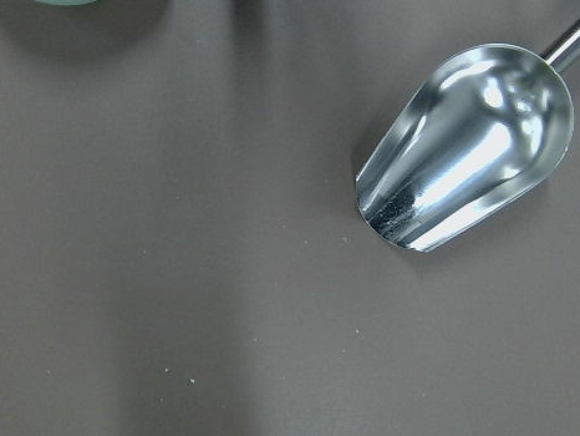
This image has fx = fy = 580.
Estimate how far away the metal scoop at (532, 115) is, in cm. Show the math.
True size: about 8.6 cm
Edge pixels: (485, 45), (561, 158)
Apparent size = sqrt((561 - 485)^2 + (158 - 45)^2) = 136 px
Distance from the camera = focal length * true size / apparent size = 580 * 8.6 / 136 = 36.7 cm
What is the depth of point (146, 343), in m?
0.398
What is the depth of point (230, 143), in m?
0.406
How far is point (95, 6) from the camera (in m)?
0.418
